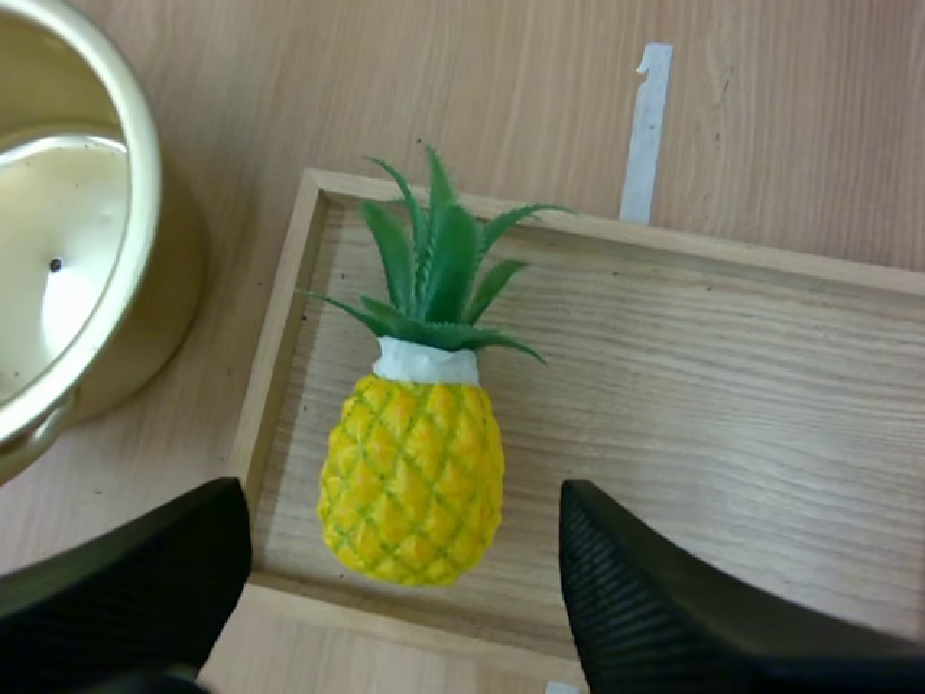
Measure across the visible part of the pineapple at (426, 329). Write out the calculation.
Real size ~ 12.4 cm
Edges: (407, 584), (439, 158)
Size in pixels = sqrt((439 - 407)**2 + (584 - 158)**2) = 427 px
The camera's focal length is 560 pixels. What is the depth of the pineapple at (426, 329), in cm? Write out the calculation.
Depth = focal length * real size / size in pixels = 560 * 12.4 / 427 = 16.3 cm
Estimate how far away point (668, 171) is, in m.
0.228
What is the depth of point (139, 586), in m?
0.079
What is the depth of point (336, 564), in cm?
20.4
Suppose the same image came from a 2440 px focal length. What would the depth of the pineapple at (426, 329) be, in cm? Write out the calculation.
Depth = focal length * real size / size in pixels = 2440 * 12.4 / 427 = 70.9 cm
